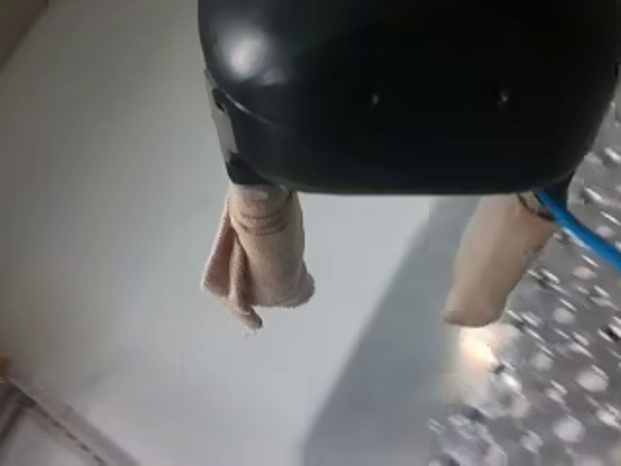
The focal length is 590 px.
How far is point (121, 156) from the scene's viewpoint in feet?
5.121

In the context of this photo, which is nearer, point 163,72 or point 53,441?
point 53,441

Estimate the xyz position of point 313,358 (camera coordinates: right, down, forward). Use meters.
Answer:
(0.005, 0.230, 1.077)

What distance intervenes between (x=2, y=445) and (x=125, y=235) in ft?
1.689

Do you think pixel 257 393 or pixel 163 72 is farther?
pixel 163 72

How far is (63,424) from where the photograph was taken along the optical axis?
1.248 meters

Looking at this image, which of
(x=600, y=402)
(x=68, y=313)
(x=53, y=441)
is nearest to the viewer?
(x=600, y=402)

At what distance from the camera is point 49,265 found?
149.3cm

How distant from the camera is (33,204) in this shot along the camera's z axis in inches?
64.62

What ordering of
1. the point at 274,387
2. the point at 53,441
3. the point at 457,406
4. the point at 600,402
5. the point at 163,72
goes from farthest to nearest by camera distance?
the point at 163,72 > the point at 53,441 > the point at 274,387 > the point at 457,406 > the point at 600,402

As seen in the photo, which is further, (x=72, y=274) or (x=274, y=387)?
(x=72, y=274)

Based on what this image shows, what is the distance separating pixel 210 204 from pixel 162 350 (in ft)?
1.098

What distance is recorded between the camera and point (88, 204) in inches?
60.41

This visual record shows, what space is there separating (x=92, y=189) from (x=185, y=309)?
0.504 m

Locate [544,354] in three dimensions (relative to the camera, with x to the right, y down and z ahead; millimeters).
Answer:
(88, 46, 217)

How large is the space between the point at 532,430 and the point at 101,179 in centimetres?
149.3

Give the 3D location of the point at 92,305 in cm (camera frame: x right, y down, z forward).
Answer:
(-49.0, 16.5, 136.4)

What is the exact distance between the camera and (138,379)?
1221 millimetres

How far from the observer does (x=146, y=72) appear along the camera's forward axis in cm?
168.2

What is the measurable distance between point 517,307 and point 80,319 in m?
1.289

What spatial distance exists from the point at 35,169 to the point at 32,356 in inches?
23.07

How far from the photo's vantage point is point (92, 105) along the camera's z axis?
1730mm

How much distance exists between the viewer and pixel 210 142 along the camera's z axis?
1.431 meters
